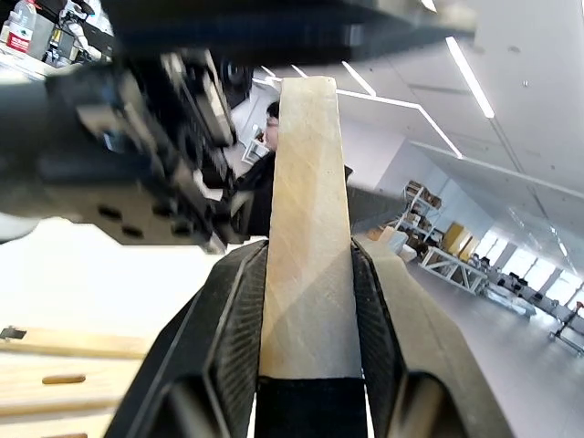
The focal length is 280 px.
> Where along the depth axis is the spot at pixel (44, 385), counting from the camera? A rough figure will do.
25 cm.
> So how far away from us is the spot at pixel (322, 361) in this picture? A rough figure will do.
8 cm.
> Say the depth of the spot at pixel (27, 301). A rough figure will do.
31 cm.
